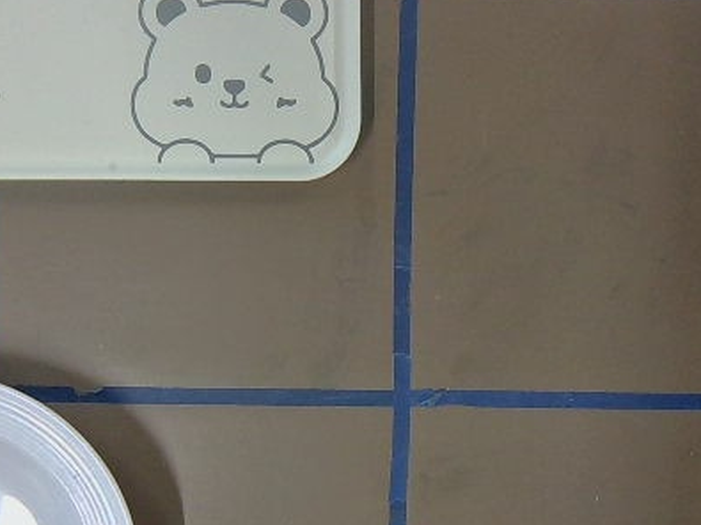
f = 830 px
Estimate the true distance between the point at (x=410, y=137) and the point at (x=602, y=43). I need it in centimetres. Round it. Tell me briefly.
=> Looks like 12 centimetres.
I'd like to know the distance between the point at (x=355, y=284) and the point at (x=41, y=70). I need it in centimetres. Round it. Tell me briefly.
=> Looks like 21 centimetres.
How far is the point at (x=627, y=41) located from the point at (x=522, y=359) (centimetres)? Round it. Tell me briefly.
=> It's about 19 centimetres.
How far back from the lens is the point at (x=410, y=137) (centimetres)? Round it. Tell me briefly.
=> About 48 centimetres from the camera.
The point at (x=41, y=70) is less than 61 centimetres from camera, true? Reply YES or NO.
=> YES
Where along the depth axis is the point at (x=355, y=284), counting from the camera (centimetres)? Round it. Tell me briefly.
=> Approximately 48 centimetres.
